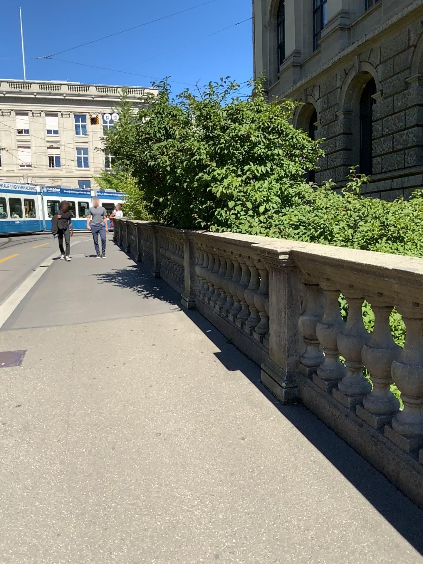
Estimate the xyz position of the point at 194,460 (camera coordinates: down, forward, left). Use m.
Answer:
(0.97, 2.52, 0.10)

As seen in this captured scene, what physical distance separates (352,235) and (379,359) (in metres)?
2.55

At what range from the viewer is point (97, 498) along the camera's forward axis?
88.3 inches

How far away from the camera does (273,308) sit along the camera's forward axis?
3.35m

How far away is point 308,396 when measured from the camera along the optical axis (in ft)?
9.95

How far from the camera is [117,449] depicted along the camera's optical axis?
2.68 meters

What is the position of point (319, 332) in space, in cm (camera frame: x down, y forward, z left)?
(32, 287, -65)

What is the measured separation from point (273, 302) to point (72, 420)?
5.16 feet

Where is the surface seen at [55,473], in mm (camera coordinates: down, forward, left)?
(1015, 2467, 826)

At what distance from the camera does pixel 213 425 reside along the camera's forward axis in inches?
115

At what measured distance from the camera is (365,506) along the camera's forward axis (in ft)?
6.82

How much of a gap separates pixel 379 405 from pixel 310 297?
925 millimetres

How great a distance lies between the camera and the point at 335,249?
2.61 m

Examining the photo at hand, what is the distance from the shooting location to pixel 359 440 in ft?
8.12

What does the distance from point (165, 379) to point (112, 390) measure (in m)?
0.42

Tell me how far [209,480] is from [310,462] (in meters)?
0.53

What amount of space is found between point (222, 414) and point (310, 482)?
90 centimetres

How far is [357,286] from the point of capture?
2.46 metres

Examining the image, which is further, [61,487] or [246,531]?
[61,487]
